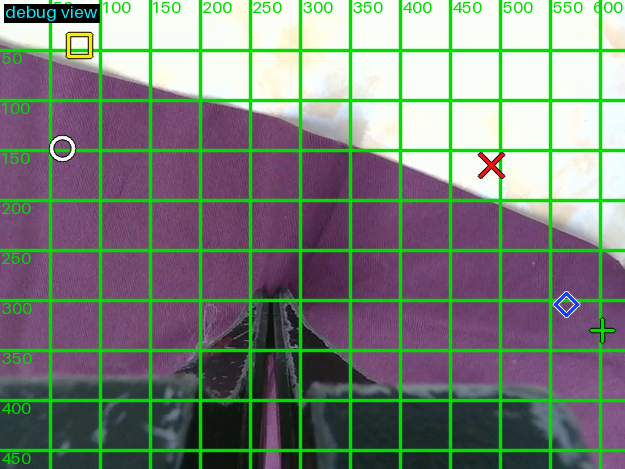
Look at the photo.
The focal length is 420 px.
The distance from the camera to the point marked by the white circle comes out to 0.13 meters.
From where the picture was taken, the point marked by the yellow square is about 0.12 meters away.
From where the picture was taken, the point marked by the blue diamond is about 0.16 meters away.
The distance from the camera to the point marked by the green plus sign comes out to 0.16 meters.
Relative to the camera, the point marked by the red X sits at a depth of 0.14 meters.
